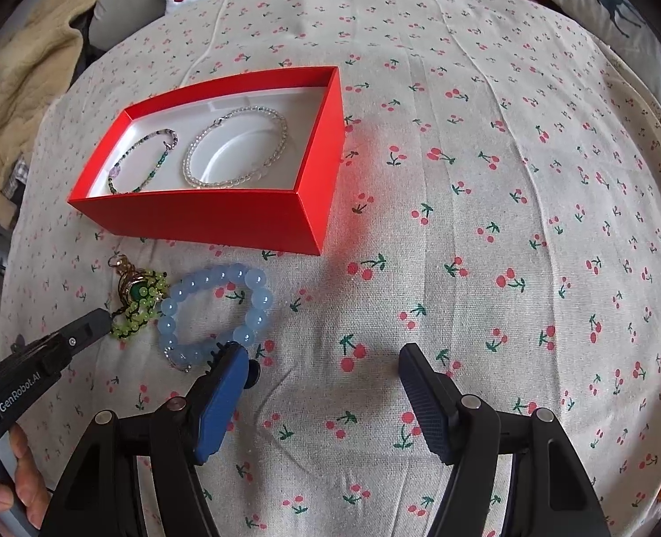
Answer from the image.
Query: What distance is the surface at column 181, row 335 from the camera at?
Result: 5.6 inches
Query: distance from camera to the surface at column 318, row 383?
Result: 4.9 inches
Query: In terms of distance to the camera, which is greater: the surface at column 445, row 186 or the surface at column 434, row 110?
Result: the surface at column 434, row 110
